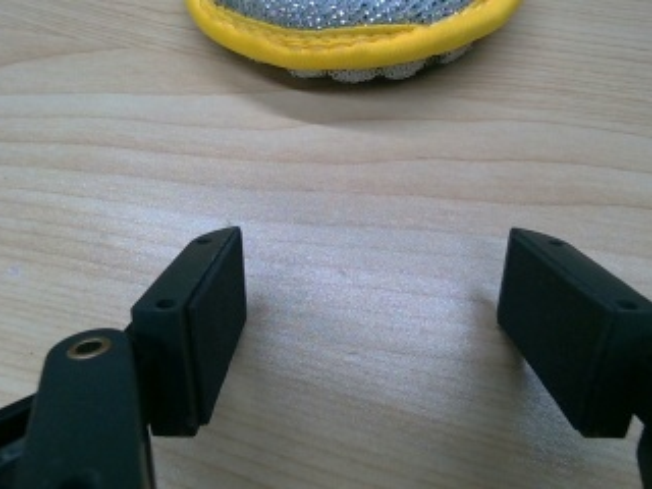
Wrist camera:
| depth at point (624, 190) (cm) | 12.2 |
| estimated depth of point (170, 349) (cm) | 6.5 |
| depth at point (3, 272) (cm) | 11.5 |
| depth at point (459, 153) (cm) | 12.9 |
